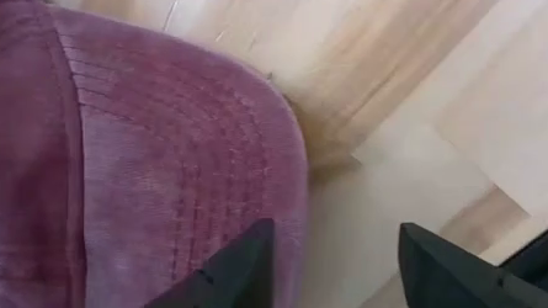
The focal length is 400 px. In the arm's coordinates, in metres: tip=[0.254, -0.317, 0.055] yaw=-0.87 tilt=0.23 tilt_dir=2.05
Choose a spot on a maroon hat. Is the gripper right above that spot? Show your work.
Maroon hat: at (122, 142)
Spot straight below the gripper: (358, 187)
Gap right in the image ≈ -0.088 m
Gap up in the image ≈ 0.017 m
Image right, in the arm's axes = (cos(yaw), sin(yaw)) = (cos(-0.87), sin(-0.87)) = (0.645, -0.764)
Image up, in the arm's axes = (-sin(yaw), cos(yaw)) = (0.764, 0.645)
Move = gap right × image right + gap up × image up = -0.088 × (0.645, -0.764) + 0.017 × (0.764, 0.645) = (-0.044, 0.078) m
New position = tip + move = (0.254, -0.317) + (-0.044, 0.078) = (0.210, -0.239) m
Length of the move = √((-0.044)² + 0.078²) = 0.090 m
Lined up (within 0.02 m)? 0.090 ≥ 0.02, so no
